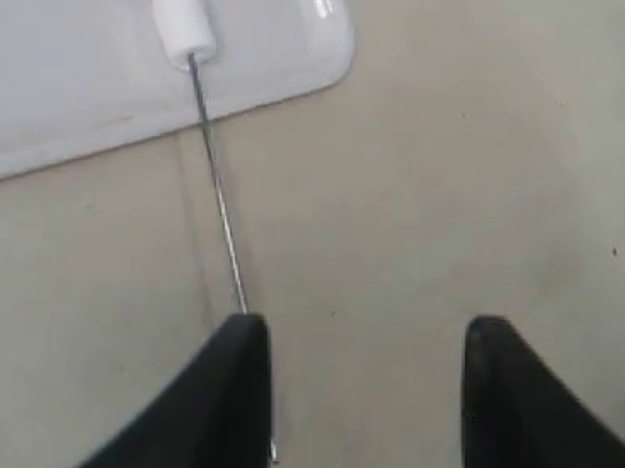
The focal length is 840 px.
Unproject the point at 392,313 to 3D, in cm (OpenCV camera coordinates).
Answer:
(3.4, 3.3, 35.4)

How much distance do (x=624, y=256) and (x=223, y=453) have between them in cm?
43.7

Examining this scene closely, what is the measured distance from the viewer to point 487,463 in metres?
0.105

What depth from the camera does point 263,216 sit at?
321mm

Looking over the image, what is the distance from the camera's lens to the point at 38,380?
10.14 inches

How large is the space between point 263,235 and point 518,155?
0.179m

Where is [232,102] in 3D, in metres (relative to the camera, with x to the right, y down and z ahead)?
(-0.030, -0.049, 0.314)

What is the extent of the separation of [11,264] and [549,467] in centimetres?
21.1

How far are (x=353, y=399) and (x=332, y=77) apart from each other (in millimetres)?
131

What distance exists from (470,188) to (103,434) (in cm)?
21.4

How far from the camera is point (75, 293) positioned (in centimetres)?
26.9

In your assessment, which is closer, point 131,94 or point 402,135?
point 131,94

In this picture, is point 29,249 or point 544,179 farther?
point 544,179

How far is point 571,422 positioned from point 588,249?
0.394 metres

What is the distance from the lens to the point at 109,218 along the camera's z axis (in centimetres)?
28.1

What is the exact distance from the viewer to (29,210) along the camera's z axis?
0.265 m

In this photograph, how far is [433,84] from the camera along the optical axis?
0.403 meters

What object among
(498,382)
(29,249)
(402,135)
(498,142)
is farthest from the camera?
(498,142)

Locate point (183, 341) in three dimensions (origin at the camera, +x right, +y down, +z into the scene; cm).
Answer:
(-4.3, 3.5, 29.0)

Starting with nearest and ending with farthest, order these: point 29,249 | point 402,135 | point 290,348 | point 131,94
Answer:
point 29,249, point 131,94, point 290,348, point 402,135

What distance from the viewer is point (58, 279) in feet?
0.875

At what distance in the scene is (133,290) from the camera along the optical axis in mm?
282
